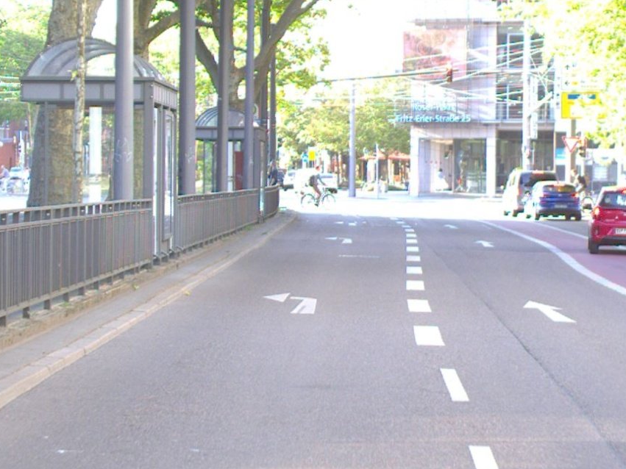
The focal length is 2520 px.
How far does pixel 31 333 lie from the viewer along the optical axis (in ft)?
68.3

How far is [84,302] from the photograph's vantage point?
2514cm

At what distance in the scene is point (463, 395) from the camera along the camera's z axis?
1853cm

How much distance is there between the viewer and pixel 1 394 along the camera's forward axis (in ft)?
55.1

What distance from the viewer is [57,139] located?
40.5 metres

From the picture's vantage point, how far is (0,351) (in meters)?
19.0

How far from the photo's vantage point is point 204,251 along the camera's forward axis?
4058 cm

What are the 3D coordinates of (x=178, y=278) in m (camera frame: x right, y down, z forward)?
(-1.80, 0.58, 33.75)

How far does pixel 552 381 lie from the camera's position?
2004 cm

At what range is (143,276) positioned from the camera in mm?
30840
